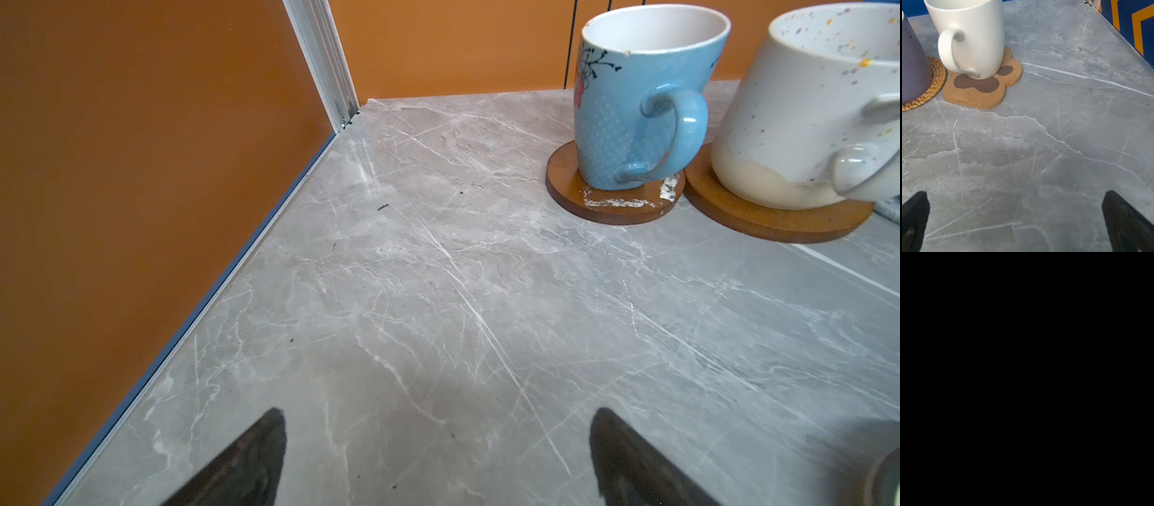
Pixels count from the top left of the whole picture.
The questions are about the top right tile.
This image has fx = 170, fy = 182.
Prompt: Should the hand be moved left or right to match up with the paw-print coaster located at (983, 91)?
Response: Left

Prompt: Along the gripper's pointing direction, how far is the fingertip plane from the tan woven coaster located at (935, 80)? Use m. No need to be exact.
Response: 0.18 metres

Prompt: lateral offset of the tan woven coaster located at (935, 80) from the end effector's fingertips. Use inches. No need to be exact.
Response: 5 inches to the left

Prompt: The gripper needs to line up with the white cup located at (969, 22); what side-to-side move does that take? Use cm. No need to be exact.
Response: 5 centimetres to the left

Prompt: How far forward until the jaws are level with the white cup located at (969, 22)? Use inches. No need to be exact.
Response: 5 inches

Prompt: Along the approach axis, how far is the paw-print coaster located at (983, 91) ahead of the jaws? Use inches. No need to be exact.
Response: 6 inches

